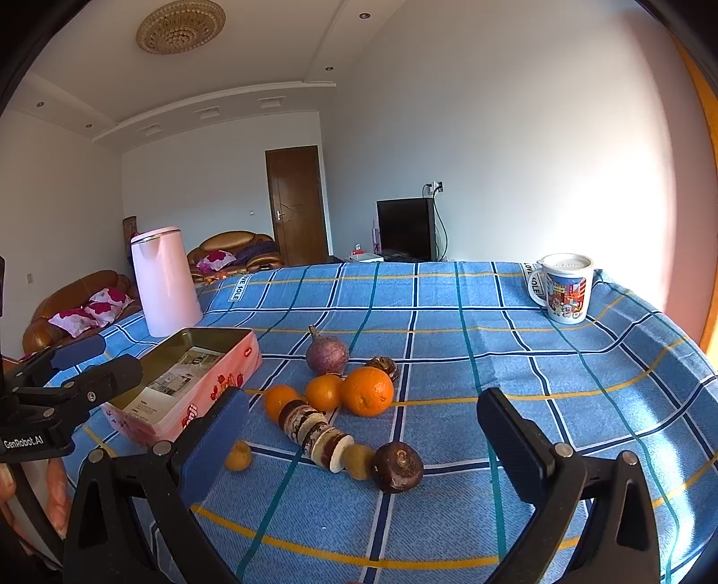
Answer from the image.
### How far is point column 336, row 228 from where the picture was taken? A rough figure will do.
422 centimeters

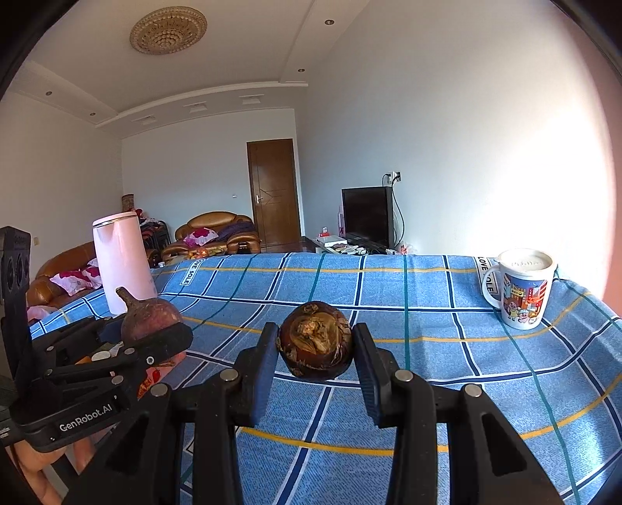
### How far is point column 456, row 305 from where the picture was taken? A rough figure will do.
32 centimeters

